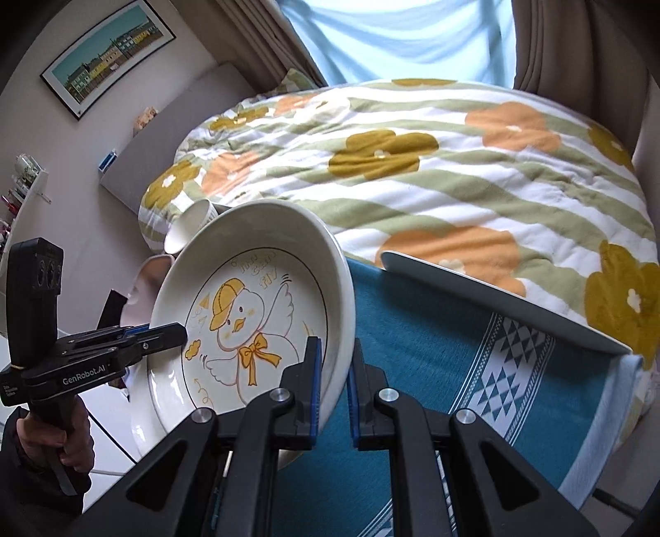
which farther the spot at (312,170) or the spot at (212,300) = The spot at (312,170).
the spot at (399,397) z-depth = 3 inches.
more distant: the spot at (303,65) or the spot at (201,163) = The spot at (303,65).
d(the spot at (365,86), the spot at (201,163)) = 29 inches.
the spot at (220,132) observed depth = 37 inches.
